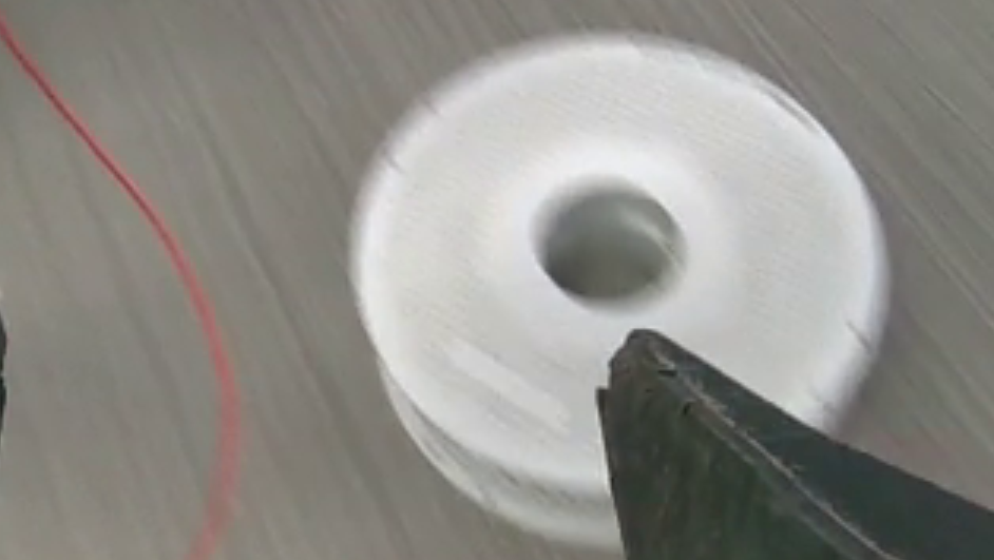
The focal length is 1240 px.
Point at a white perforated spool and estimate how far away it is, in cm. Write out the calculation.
Position in the image: (770, 286)
Edges: (388, 391), (835, 145)
Span in the image = √((835 - 388)² + (391 - 145)²) = 510 px
Physical span ≈ 20.1 cm
Depth = focal length · physical span / span in the image = 1240 · 20.1 / 510 = 48.9 cm
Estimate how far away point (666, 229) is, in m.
0.493
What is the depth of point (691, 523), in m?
0.115
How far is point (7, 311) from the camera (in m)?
0.590
